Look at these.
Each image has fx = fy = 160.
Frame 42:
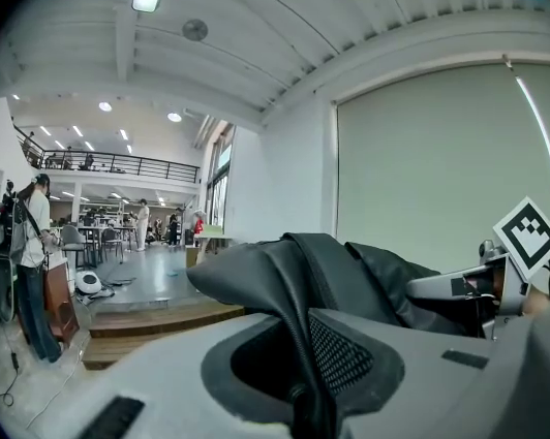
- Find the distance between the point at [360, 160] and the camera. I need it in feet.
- Looks like 3.9 ft.
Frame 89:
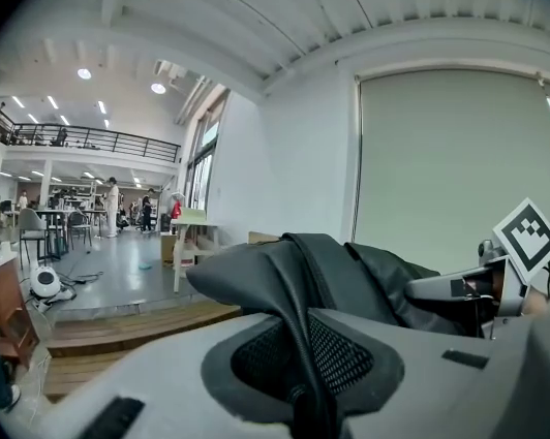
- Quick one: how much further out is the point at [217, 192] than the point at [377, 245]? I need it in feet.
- It's 4.7 ft deeper.
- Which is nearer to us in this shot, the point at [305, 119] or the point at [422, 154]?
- Should be the point at [422, 154].
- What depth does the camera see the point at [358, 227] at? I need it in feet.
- Estimated at 3.5 ft.
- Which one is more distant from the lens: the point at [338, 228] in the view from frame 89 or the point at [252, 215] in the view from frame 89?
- That's the point at [252, 215] in the view from frame 89.
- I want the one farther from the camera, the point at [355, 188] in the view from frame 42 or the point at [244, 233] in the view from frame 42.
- The point at [244, 233] in the view from frame 42, by depth.
